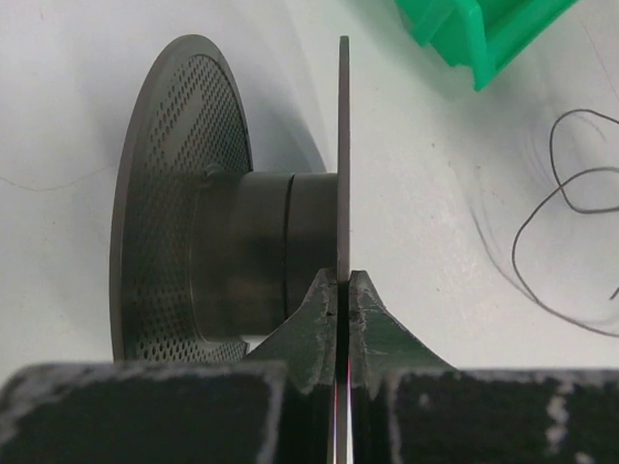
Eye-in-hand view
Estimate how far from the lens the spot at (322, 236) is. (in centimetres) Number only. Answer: 19.0
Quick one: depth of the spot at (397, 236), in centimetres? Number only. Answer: 33.7
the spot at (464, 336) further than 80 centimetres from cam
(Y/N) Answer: N
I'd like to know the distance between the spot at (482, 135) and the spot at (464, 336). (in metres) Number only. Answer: 0.149
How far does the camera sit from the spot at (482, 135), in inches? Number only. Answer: 13.5
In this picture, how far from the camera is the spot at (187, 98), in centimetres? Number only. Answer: 19.2
